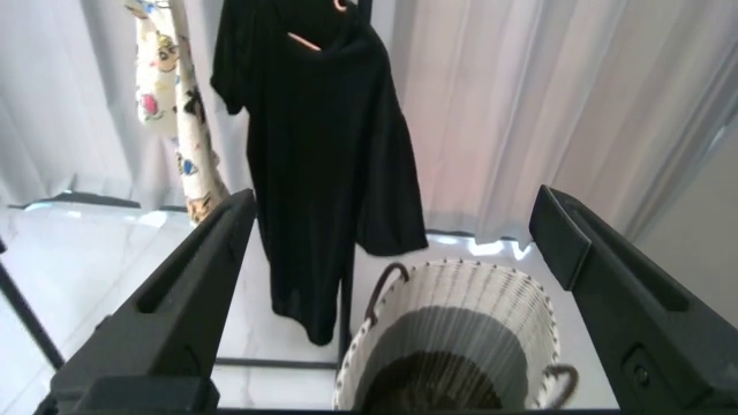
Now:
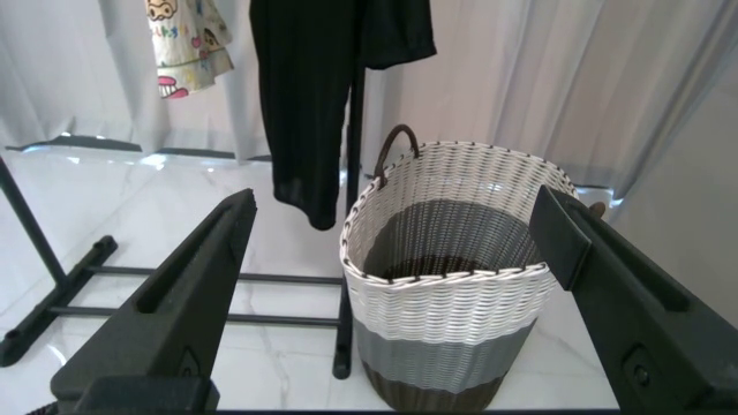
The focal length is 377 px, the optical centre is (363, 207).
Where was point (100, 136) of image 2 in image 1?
[101, 193]
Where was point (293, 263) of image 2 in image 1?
[289, 343]
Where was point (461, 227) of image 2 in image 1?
[450, 328]
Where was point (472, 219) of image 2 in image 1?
[460, 321]
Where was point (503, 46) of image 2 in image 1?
[496, 121]
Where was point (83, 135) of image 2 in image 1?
[85, 192]
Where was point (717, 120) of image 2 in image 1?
[699, 215]
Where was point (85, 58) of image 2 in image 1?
[87, 122]
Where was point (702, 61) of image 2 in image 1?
[689, 140]
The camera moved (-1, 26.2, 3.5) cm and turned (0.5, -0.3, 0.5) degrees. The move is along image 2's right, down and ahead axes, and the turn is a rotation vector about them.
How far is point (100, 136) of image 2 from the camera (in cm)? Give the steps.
Same point in image 1: (101, 193)
Lens distortion: small
Corrected for the turn = (101, 193) rotated by (-0.5, 0.3, -0.5) degrees = (104, 199)
Disparity in y = 199 − 136 = 63 px
Pixels from centre = 199 − 207 = -8 px
Depth = (focal length × move down − pixels from centre × move ahead) ÷ disparity = (377 × 26.2 − (-8) × 3.5) ÷ 63 = (9877.4 − (-28)) ÷ 63 = 9905.4 ÷ 63 = 157.2 cm
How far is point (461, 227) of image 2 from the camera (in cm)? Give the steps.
Same point in image 1: (450, 328)
Lens distortion: small
Corrected for the turn = (450, 328) rotated by (-0.5, 0.3, -0.5) degrees = (453, 331)
Disparity in y = 331 − 227 = 104 px
Pixels from centre = 331 − 207 = 124 px
Depth = (focal length × move down − pixels from centre × move ahead) ÷ disparity = (377 × 26.2 − 124 × 3.5) ÷ 104 = (9877.4 − 434) ÷ 104 = 9443.4 ÷ 104 = 90.8 cm
